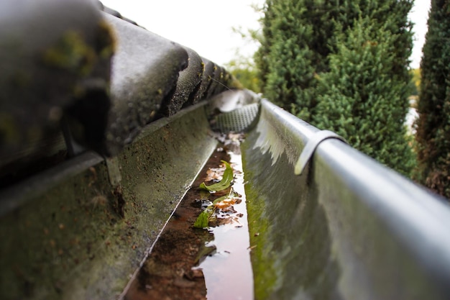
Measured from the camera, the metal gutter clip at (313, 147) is 34.6 centimetres away.
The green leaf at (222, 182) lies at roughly 57.9 centimetres from the camera.
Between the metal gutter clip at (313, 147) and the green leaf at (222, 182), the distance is 24.7 centimetres.
